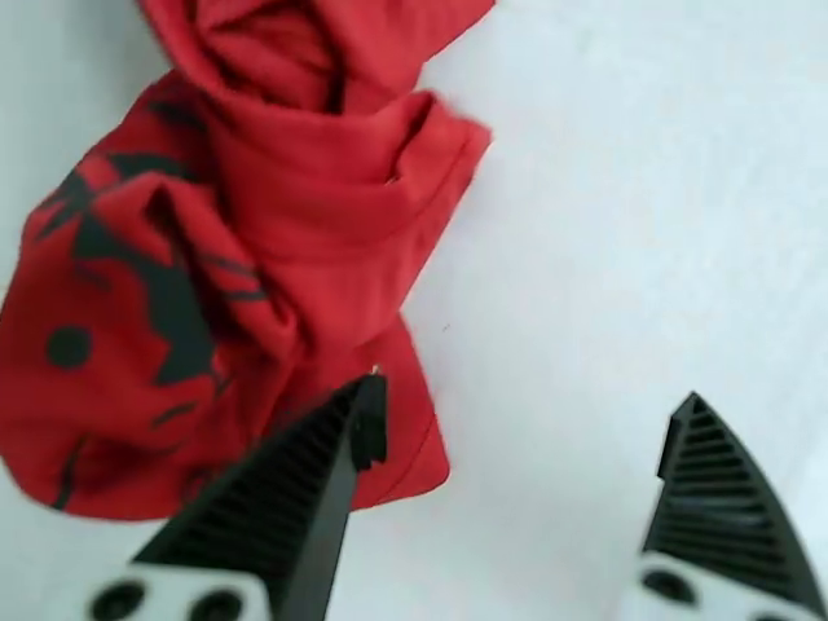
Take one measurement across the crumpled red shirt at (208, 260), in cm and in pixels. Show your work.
Real size ≈ 9.7 cm
Edges: (18, 260), (426, 260)
Apparent size = 426 - 18 = 408 px
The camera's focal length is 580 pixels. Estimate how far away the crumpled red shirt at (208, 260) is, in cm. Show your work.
Distance = focal length * real size / apparent size = 580 * 9.7 / 408 = 13.8 cm
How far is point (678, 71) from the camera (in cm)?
16.5
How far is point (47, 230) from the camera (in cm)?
12.9
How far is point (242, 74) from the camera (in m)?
0.156
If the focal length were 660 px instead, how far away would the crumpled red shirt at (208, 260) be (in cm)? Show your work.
Distance = focal length * real size / apparent size = 660 * 9.7 / 408 = 15.7 cm
